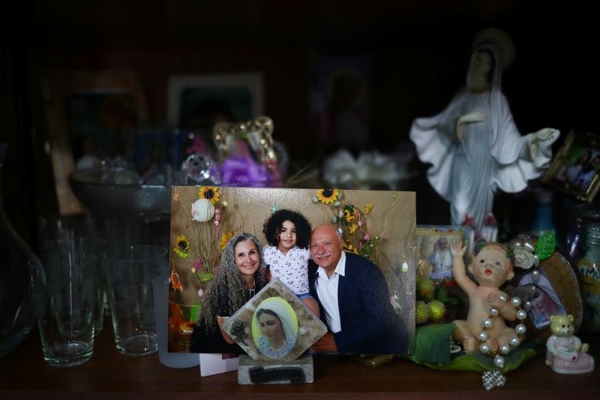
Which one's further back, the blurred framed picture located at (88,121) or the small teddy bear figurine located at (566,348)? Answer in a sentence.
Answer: It would be the blurred framed picture.
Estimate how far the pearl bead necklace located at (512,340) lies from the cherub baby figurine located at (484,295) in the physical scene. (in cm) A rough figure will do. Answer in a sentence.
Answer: They're about 3 centimetres apart.
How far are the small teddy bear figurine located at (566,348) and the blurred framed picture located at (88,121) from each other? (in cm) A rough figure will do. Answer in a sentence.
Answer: It comes to 49 centimetres.
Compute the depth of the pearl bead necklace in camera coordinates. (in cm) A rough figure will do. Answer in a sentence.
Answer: The depth is 51 centimetres.
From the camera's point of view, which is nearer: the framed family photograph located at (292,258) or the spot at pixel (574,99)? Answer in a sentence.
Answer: The nearer one is the framed family photograph located at (292,258).
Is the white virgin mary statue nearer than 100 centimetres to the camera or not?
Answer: yep
